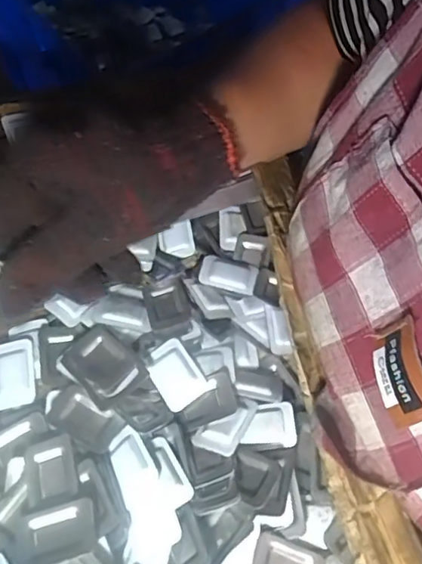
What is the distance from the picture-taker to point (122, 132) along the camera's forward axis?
10.41 inches

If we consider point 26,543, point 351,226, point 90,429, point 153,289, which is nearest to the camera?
point 351,226

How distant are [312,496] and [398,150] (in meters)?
0.199

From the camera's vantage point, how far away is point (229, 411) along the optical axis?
32.7 cm

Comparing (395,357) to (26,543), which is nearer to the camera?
(395,357)

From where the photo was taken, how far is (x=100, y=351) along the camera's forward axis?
0.346m

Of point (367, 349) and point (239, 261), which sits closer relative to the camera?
point (367, 349)

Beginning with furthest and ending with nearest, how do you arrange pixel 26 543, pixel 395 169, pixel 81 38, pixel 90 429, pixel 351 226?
pixel 81 38, pixel 90 429, pixel 26 543, pixel 351 226, pixel 395 169

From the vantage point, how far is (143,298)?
37.3 centimetres

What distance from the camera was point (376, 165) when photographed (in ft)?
0.824

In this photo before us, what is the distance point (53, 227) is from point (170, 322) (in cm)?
11.5

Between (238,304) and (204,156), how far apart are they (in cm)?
12.2

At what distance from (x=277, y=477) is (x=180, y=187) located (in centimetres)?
16.2

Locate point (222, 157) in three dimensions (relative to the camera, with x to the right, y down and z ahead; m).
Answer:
(0.006, -0.067, 0.293)

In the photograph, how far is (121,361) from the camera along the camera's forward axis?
0.340 m

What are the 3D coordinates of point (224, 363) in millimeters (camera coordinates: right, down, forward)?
(9, 50, 344)

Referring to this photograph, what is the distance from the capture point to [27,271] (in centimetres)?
26.9

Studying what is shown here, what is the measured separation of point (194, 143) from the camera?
28.2cm

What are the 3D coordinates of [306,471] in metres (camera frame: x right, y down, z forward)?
(0.056, 0.110, 0.328)

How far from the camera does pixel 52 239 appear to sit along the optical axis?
0.266 metres

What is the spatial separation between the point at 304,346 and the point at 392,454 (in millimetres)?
99

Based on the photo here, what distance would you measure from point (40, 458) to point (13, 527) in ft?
0.113
